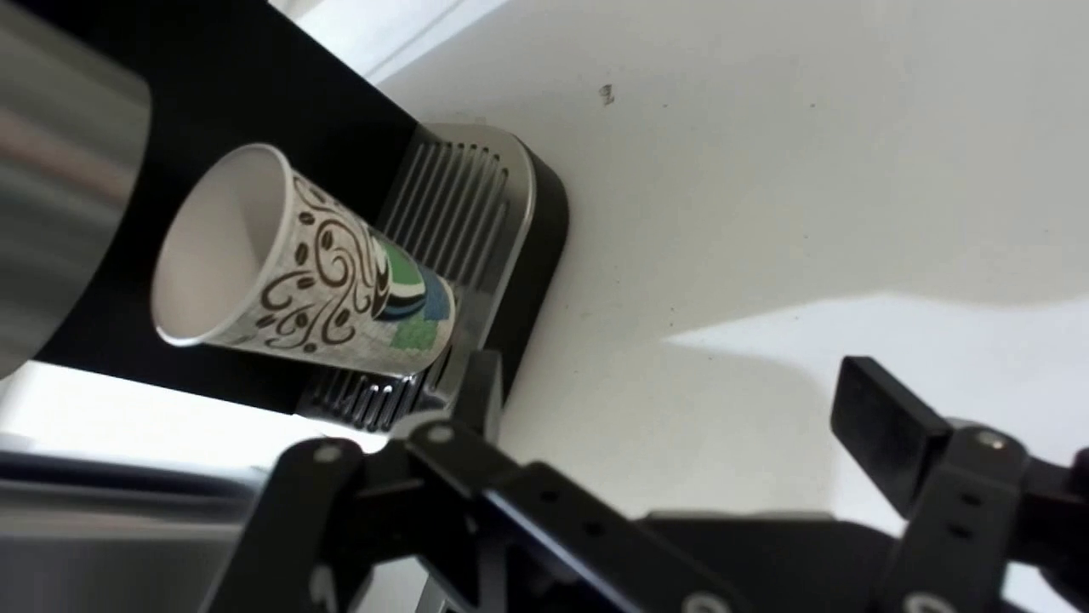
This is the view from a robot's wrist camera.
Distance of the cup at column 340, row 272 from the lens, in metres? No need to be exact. About 0.25m from the camera.
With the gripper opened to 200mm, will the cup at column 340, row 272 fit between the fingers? yes
